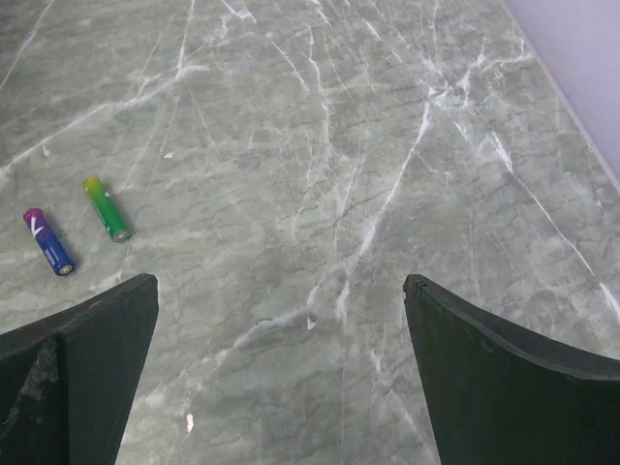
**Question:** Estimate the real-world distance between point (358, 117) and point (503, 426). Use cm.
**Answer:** They're about 22.6 centimetres apart.

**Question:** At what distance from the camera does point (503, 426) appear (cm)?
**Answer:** Looks like 8.0 centimetres.

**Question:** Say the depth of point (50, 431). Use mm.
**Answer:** It's about 84 millimetres away.

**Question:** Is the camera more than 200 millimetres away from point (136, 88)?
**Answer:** Yes

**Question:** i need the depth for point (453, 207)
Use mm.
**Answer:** I'd say 248 millimetres.

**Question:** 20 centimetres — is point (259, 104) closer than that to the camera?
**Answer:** No

